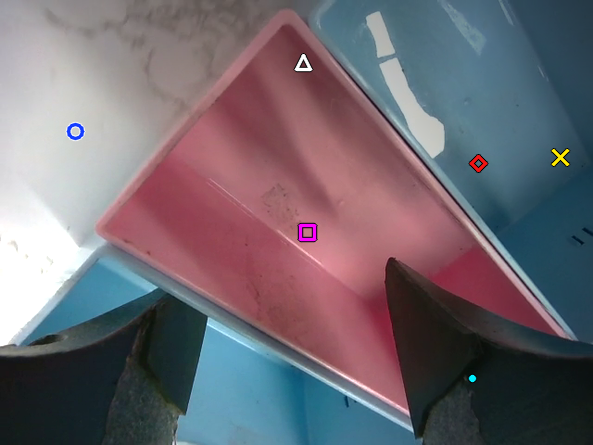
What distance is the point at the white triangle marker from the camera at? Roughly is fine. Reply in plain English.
14 centimeters, roughly.
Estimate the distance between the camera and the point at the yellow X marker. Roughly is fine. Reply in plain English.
I'd estimate 19 centimeters.
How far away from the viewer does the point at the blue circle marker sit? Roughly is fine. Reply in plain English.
Maybe 15 centimeters.
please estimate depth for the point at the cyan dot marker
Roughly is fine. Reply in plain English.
Maybe 7 centimeters.
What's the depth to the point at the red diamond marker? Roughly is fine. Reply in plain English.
The camera is 18 centimeters from the point at the red diamond marker.
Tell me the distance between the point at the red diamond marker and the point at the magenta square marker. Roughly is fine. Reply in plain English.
Straight line: 9 centimeters.
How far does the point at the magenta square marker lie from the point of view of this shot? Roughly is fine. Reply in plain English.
Roughly 18 centimeters.
